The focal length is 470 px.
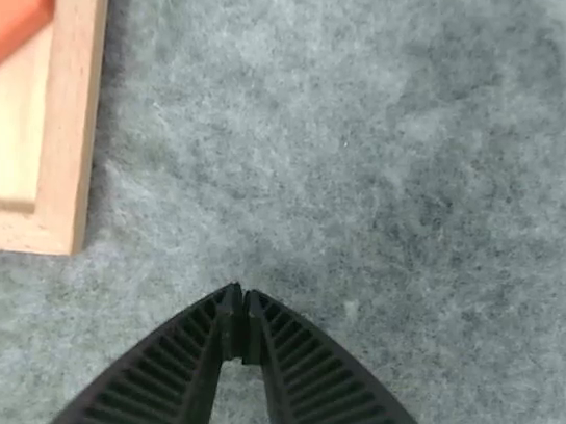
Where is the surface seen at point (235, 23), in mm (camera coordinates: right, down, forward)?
(-13, -52, 132)

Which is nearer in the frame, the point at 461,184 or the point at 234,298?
the point at 234,298

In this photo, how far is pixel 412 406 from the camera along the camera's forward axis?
14.0cm

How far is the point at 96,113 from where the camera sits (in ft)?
0.41

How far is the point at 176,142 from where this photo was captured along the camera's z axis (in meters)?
0.13

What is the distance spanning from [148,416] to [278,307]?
0.138ft

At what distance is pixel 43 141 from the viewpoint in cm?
11.4

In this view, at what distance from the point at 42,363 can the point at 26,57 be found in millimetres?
80

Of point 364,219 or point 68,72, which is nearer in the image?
point 68,72

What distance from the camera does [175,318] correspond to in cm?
10.7

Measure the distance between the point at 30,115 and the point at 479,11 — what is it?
5.04 inches

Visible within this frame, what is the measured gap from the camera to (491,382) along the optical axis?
143 mm

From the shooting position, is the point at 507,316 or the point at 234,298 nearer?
the point at 234,298

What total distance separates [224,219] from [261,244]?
0.041ft

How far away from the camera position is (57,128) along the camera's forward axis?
0.376ft

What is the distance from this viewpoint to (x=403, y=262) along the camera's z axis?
139 millimetres

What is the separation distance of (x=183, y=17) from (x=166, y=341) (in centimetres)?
8.6

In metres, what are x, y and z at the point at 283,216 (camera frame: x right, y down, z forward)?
(0.000, 0.001, 0.133)

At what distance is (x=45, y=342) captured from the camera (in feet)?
0.41

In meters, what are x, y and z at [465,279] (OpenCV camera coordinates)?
(0.054, 0.020, 0.142)
